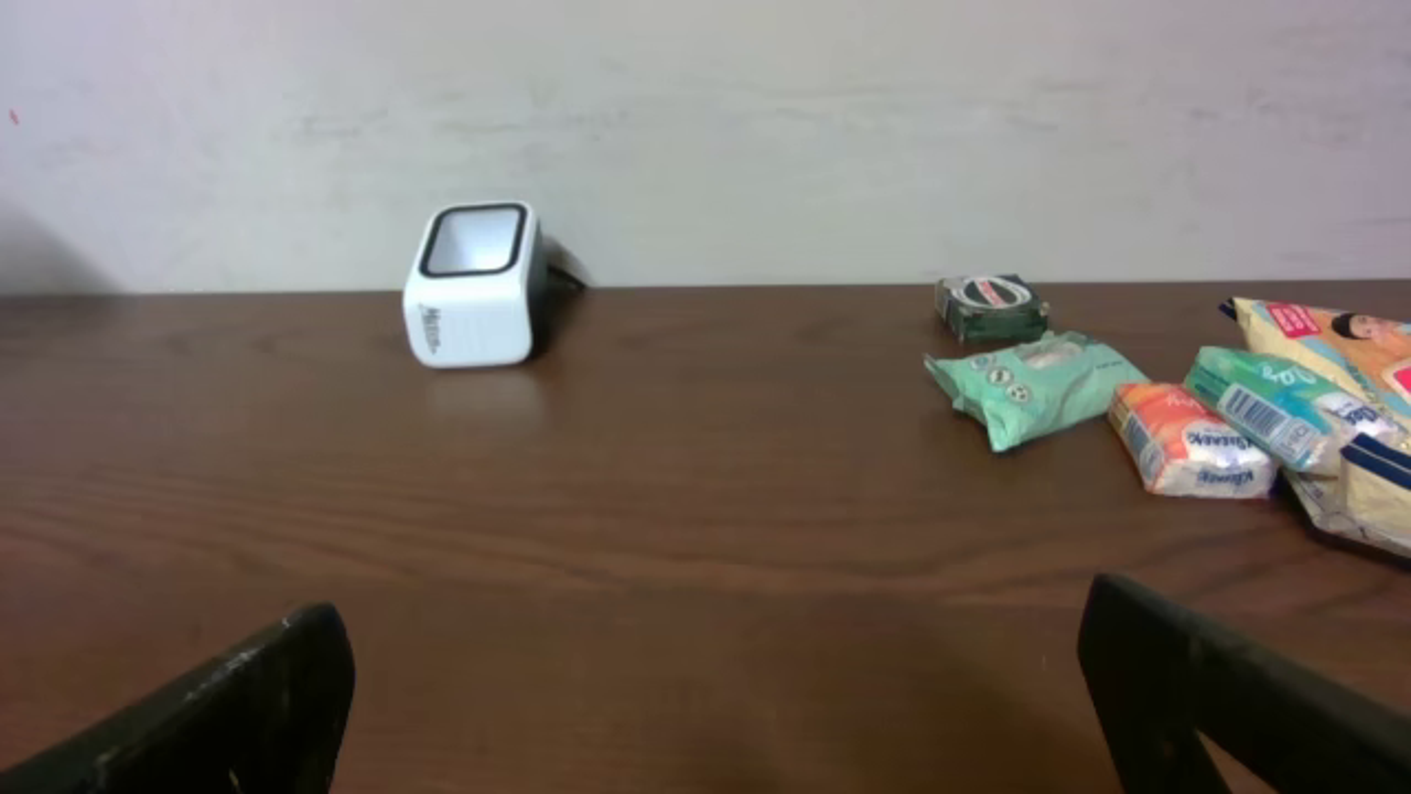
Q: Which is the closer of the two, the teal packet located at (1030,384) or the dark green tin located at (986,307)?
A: The teal packet.
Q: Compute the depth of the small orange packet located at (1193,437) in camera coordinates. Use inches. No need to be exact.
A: About 14 in.
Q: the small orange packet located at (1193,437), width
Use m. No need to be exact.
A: About 0.05 m.
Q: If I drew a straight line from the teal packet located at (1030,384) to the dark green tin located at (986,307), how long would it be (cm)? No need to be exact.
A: About 12 cm.
